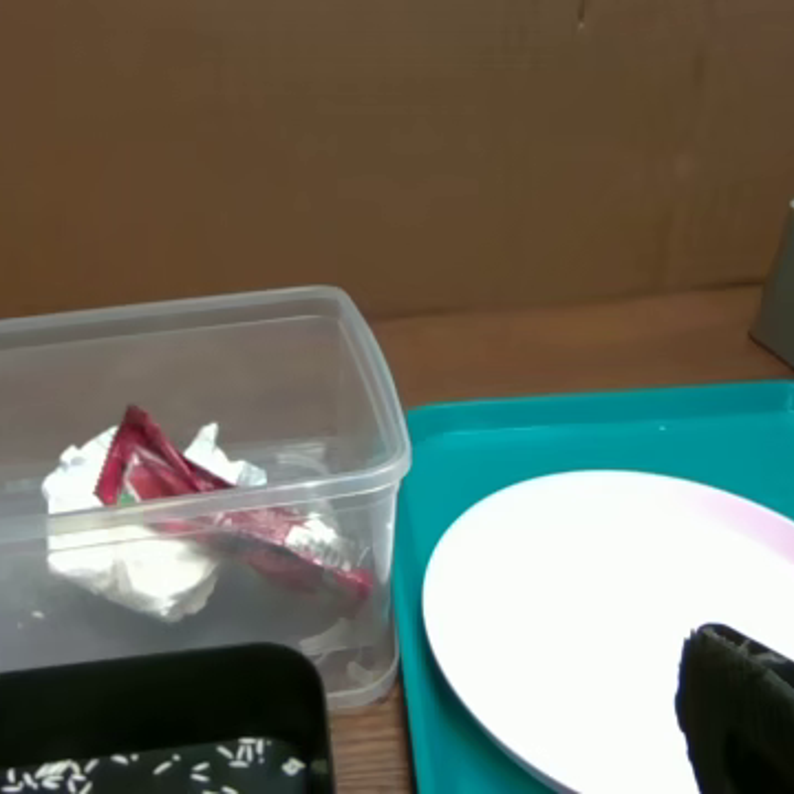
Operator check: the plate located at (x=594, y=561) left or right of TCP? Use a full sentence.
The plate is positioned to the gripper's right.
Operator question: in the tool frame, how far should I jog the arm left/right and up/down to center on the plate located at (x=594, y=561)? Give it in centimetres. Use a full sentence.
The in-plane displacement from the gripper axis to the plate located at (x=594, y=561) amounts to 12.0 centimetres to the right and 14.4 centimetres down.
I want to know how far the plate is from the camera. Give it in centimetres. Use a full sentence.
Along the camera's viewing axis, the plate is 33.5 centimetres out.
